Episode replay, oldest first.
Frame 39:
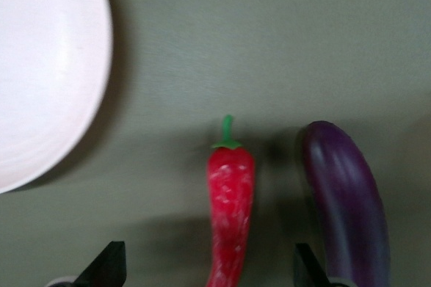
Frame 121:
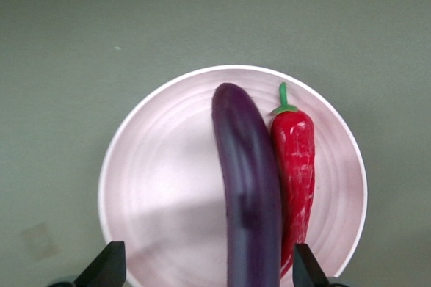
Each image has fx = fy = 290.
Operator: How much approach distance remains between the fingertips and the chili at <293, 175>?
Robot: 3.7 cm.
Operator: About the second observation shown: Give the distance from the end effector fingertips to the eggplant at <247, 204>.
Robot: 3.6 cm.
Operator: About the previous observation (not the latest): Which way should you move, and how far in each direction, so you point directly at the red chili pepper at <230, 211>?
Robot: 1.2 cm to the right, 1.8 cm up.
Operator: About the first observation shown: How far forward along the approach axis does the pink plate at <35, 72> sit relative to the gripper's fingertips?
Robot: 2.4 cm.
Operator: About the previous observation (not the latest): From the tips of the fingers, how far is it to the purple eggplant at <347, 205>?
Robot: 8.6 cm.
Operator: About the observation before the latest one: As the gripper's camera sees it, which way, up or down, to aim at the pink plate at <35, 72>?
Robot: Up.
